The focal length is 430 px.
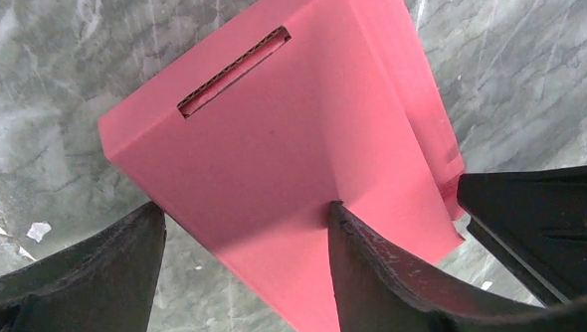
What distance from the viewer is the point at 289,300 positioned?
16.2 cm

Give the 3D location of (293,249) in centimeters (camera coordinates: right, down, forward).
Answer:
(-0.1, 2.9, 15.0)

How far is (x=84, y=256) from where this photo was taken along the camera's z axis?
9.1 centimetres

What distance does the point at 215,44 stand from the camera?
12.2 centimetres

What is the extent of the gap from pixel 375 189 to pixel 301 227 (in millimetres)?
29

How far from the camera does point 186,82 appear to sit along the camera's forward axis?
0.378 ft

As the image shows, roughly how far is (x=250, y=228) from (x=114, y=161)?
1.90 inches

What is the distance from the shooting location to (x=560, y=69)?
0.661ft

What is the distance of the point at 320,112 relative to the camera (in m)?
0.128

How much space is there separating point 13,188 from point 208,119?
0.067 m

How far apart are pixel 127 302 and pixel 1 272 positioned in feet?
0.209

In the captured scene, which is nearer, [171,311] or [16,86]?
[16,86]

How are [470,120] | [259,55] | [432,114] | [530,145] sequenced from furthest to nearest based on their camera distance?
[530,145] → [470,120] → [432,114] → [259,55]

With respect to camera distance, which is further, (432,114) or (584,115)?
(584,115)

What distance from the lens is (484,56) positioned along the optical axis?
0.587ft

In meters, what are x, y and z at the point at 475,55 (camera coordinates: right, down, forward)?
(0.072, -0.045, 0.176)

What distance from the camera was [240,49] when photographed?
0.114 metres

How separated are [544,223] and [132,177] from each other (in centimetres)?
14.4

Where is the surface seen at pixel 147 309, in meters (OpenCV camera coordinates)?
(-0.043, 0.043, 0.125)

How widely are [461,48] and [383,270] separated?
0.116m

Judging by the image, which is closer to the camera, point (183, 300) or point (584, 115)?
point (183, 300)

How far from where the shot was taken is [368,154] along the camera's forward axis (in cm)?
14.3

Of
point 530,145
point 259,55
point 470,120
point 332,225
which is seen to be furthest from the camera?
point 530,145
